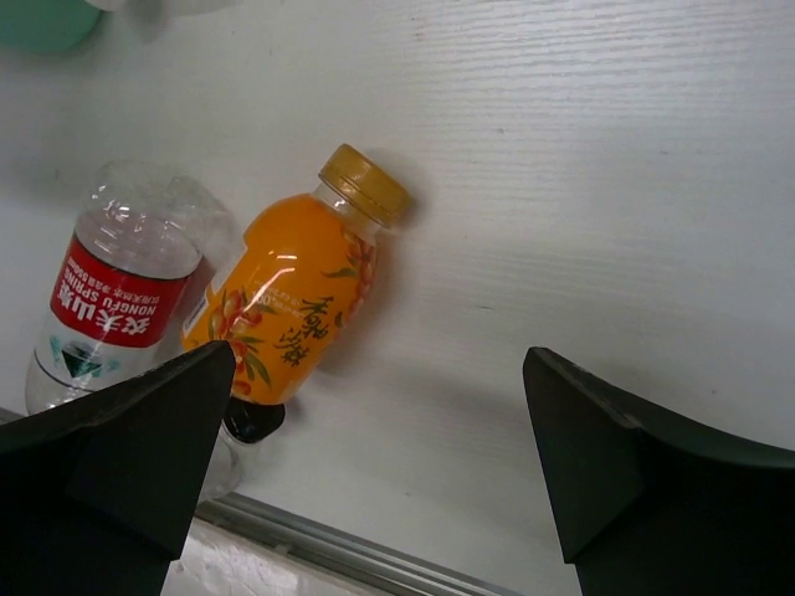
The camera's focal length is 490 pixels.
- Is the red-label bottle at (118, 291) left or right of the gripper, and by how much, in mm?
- left by 146mm
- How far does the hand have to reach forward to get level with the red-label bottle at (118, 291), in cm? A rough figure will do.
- around 9cm
